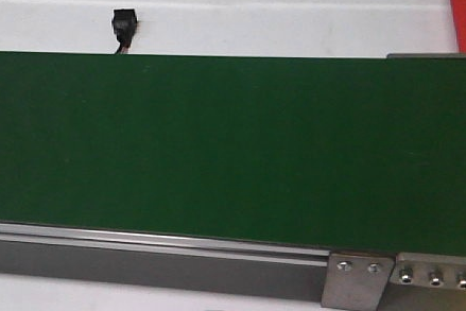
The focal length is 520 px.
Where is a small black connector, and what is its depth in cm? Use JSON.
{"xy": [123, 21], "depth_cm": 48.5}
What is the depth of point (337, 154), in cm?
31.2
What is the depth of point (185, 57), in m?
0.372
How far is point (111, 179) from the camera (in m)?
0.321
